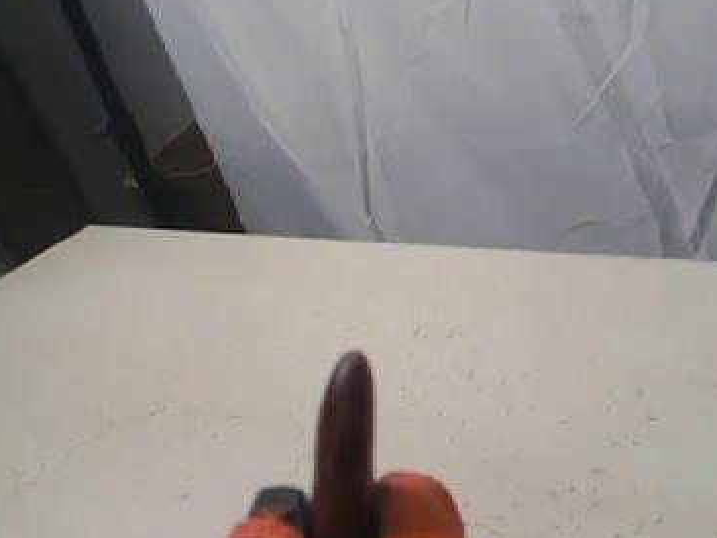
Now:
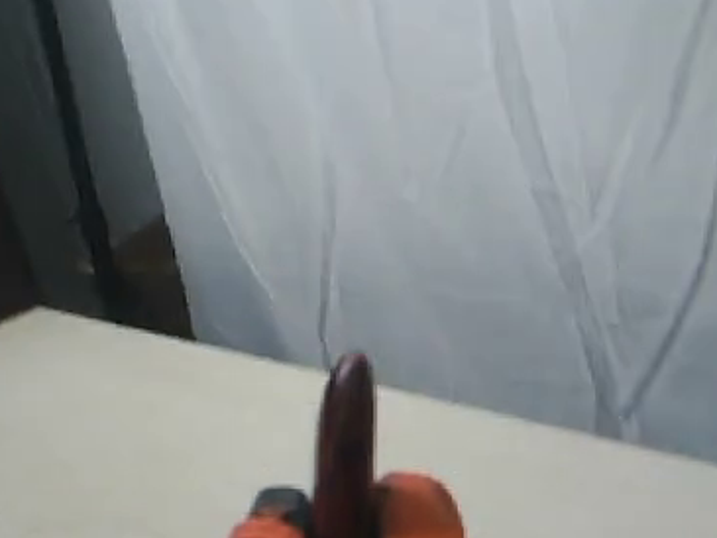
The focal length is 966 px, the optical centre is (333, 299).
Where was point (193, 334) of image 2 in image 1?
[241, 226]
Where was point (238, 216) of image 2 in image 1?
[265, 101]
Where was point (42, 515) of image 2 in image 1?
[108, 417]
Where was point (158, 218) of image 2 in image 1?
[191, 124]
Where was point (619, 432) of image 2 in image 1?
[684, 258]
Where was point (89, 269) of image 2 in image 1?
[133, 183]
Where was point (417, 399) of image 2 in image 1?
[466, 253]
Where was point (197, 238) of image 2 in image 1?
[229, 132]
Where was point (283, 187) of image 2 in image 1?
[305, 62]
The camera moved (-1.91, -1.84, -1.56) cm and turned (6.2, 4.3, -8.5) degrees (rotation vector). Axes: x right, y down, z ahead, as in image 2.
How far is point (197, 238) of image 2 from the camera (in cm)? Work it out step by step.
In image 1: (229, 132)
Lens distortion: small
Without the rotation = (229, 132) rotated by (-6.2, -4.3, 8.5) degrees = (175, 218)
Parallax in x = 175 - 197 = -22 px
Pixels from centre = 175 - 333 = -158 px
Depth = (focal length × move right - pixels from centre × move ahead) / parallax = (966 × (-1.91) - (-158) × (-1.56)) / (-22) = (-1845.06 - 246.48) / (-22) = -2091.54 / (-22) = 95.1 cm
